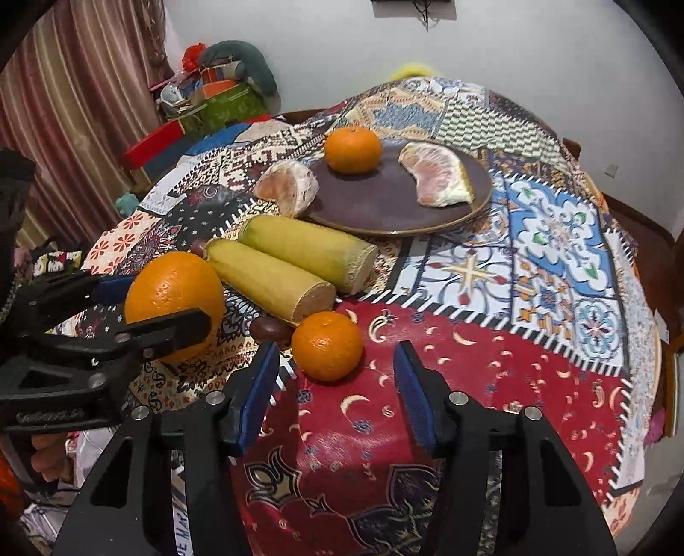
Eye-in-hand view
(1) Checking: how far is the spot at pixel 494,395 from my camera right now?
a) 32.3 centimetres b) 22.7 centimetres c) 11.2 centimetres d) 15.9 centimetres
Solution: c)
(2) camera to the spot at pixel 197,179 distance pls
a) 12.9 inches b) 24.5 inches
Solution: a)
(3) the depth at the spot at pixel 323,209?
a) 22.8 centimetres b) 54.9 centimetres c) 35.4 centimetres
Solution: a)
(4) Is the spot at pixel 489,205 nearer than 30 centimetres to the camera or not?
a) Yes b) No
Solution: a)
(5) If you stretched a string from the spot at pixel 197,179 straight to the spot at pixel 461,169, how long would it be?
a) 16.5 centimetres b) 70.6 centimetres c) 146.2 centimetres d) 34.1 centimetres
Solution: d)
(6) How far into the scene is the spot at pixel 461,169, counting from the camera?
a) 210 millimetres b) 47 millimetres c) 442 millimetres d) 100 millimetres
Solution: a)
